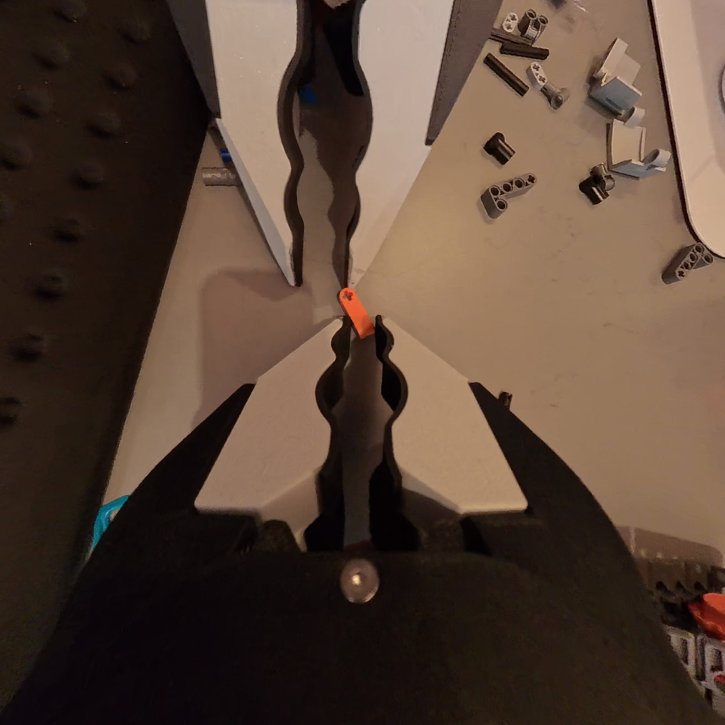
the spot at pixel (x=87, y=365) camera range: 11.9 cm
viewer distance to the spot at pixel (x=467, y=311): 17.0 cm
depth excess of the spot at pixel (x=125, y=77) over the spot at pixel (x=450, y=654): 8.4 cm
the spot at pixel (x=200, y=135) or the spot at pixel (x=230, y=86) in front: the spot at pixel (x=230, y=86)
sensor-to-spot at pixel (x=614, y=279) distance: 19.1 cm
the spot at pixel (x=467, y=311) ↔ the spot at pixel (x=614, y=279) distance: 9.7 cm
